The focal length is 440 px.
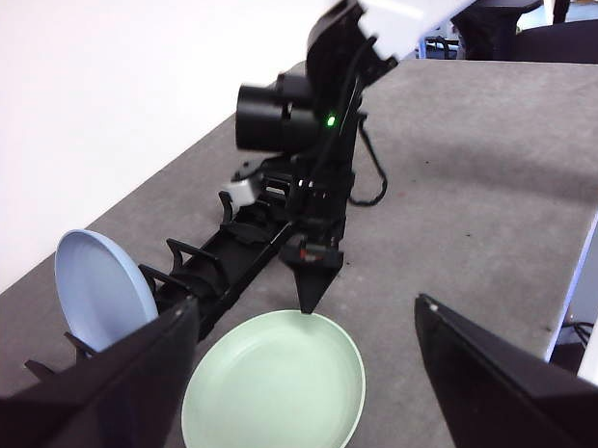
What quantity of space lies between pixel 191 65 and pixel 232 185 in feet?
1.897

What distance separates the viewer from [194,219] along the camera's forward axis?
0.773 meters

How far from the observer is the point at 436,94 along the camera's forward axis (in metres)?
0.881

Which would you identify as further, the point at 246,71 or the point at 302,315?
the point at 246,71

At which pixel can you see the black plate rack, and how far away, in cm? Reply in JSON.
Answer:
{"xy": [233, 261], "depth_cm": 64.7}

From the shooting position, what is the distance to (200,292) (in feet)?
1.962

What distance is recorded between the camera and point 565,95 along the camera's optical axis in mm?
765

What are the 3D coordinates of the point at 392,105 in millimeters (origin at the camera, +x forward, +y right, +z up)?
(895, 191, 244)

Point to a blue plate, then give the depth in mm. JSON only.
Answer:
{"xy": [98, 284], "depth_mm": 549}

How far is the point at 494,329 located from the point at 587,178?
28.9 cm

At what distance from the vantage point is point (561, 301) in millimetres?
481

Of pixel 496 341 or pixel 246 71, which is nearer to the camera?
pixel 496 341

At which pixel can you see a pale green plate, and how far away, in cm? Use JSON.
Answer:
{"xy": [276, 389], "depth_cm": 48.8}

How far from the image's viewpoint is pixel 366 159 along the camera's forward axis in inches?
30.56

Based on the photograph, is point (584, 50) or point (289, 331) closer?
point (289, 331)

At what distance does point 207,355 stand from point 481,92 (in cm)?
69.8

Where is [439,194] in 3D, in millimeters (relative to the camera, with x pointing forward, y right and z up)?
(659, 212, 45)

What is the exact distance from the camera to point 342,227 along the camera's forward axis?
0.451 m

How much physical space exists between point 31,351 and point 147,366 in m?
0.661

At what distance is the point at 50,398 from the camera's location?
0.254 ft
